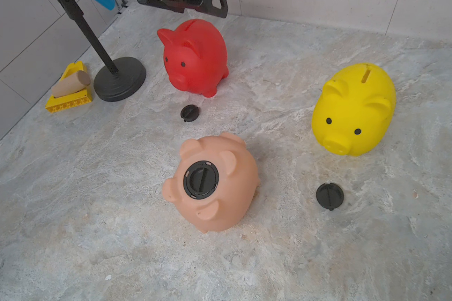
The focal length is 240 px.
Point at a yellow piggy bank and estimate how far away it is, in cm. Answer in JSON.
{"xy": [354, 109], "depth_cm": 28.3}
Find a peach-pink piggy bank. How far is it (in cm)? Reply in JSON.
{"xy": [211, 184], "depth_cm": 27.0}
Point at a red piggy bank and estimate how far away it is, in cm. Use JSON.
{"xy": [197, 56], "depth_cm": 38.8}
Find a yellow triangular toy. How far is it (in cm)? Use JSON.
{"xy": [70, 102], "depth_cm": 51.0}
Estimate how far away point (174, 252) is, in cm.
33.9
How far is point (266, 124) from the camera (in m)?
0.413
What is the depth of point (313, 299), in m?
0.287
